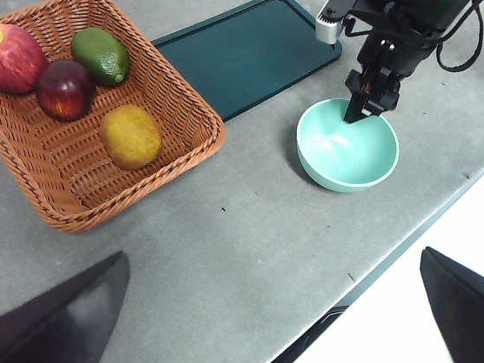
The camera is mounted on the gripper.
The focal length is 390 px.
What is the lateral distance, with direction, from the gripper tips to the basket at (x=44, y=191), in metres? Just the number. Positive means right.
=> -0.217
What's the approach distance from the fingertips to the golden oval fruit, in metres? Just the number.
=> 0.291
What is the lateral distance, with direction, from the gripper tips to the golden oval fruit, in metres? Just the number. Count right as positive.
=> -0.152
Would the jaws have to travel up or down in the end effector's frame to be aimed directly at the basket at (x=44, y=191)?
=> down
